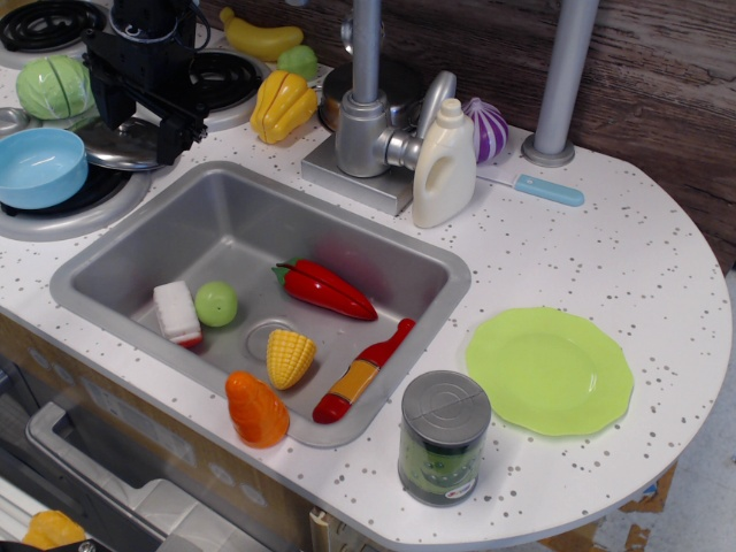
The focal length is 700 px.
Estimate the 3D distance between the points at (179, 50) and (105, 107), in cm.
8.1
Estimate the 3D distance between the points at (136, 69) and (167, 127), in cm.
4.2
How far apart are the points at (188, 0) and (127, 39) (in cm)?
4.4
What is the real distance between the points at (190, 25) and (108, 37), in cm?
6.3
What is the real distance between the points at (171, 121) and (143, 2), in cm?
8.6
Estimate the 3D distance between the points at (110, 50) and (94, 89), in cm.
3.4
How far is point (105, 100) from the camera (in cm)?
49.8
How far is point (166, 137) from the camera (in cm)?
48.7
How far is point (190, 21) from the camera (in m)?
0.452
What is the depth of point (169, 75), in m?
0.471
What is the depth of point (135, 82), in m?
0.463
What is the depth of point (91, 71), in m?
0.478
